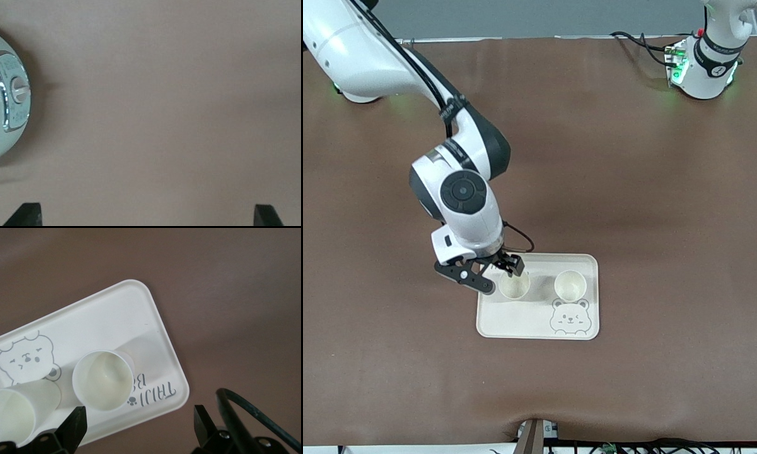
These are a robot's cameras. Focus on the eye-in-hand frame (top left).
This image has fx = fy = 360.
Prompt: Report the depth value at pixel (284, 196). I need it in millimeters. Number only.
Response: 650

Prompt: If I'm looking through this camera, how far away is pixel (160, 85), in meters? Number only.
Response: 0.620

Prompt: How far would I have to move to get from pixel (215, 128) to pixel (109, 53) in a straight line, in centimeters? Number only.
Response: 22.5

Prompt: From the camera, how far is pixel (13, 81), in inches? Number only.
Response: 21.5

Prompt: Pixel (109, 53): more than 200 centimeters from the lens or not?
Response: no

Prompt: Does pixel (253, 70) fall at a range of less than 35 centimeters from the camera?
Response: no

